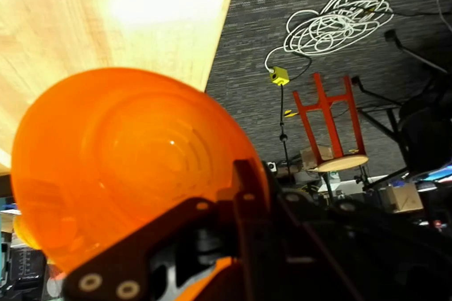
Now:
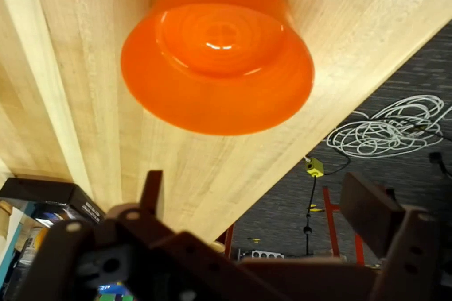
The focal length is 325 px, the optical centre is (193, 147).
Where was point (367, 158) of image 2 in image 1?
[327, 53]
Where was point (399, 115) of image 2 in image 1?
[346, 2]
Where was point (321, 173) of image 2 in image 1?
[286, 80]
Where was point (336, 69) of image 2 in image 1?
[170, 26]
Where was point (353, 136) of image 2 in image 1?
[308, 36]
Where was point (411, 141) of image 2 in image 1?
[364, 26]
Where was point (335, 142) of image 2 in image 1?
[292, 46]
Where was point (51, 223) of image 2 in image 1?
[18, 211]
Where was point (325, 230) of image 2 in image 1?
[305, 131]
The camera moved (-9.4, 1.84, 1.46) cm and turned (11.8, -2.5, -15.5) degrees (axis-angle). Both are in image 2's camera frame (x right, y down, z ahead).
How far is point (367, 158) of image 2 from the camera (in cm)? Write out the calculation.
Match in image 1: (327, 53)
Lens distortion: small
With the camera's turn undone = (327, 53) rotated by (-11.8, 2.5, 15.5) degrees = (351, 161)
Disparity in x = 351 - 367 = -16 px
Pixels from centre = 351 - 193 = 158 px
Depth = (focal length * move right - pixels from centre * move ahead) / disparity = (325 * (-9.4) - 158 * 1.46) / (-16) = (-3055 - 230.68) / (-16) = -3285.68 / (-16) = 205.4 cm
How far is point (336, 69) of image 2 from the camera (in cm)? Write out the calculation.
Match in image 1: (170, 26)
Lens distortion: small
With the camera's turn undone = (170, 26) rotated by (-11.8, 2.5, 15.5) degrees = (208, 97)
Disparity in x = 208 - 336 = -128 px
Pixels from centre = 208 - 193 = 15 px
Depth = (focal length * move right - pixels from centre * move ahead) / disparity = (325 * (-9.4) - 15 * 1.46) / (-128) = (-3055 - 21.9) / (-128) = -3076.9 / (-128) = 24.0 cm
